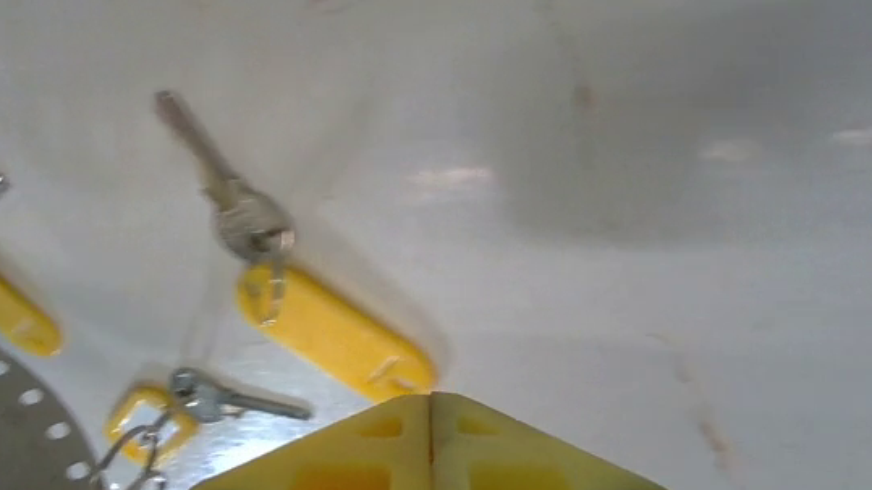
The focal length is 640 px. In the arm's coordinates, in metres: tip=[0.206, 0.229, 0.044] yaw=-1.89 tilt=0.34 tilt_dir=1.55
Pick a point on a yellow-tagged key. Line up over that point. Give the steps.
Yellow-tagged key: at (319, 325)
Spot straight below the gripper: (486, 289)
Offset right in the image ≈ -0.036 m
Offset up in the image ≈ -0.018 m
Image right, in the arm's axes = (cos(yaw), sin(yaw)) = (cos(-1.89), sin(-1.89)) = (-0.314, -0.949)
Image up, in the arm's axes = (-sin(yaw), cos(yaw)) = (0.949, -0.314)
Move = offset right * image right + offset up * image up = -0.036 * (-0.314, -0.949) + (-0.018) * (0.949, -0.314) = (-0.006, 0.040) m
Target = tip + move = (0.206, 0.229) + (-0.006, 0.040) = (0.200, 0.269) m
Length of the move = sqrt((-0.006)^2 + 0.040^2) = 0.040 m
Lined up to begin with (within 0.02 m)? 0.040 >= 0.02, so no
